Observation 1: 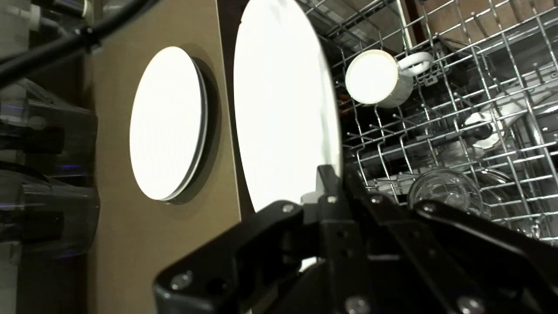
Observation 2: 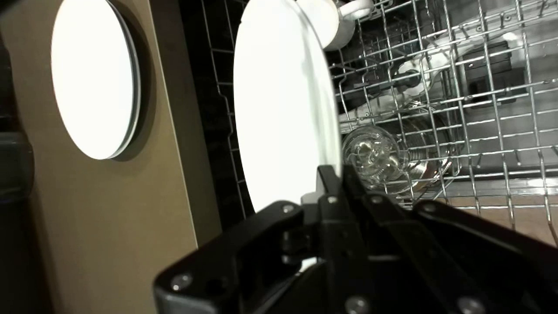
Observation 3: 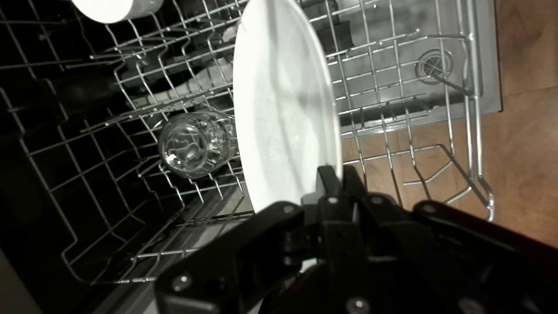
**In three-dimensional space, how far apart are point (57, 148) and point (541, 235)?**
As the crow flies, point (57, 148) to point (541, 235) is 53.5 inches.

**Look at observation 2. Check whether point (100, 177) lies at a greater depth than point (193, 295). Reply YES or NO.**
YES

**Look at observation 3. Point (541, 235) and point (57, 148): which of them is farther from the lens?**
Out of point (541, 235) and point (57, 148), the one further from the camera is point (541, 235).

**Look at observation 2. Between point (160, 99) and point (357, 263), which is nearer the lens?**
From the camera's viewpoint, the closer of point (357, 263) and point (160, 99) is point (357, 263).

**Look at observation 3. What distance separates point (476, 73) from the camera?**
The estimated depth of point (476, 73) from the camera is 11.2 inches.

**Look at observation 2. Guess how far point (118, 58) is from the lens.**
The depth of point (118, 58) is 13.7 inches.

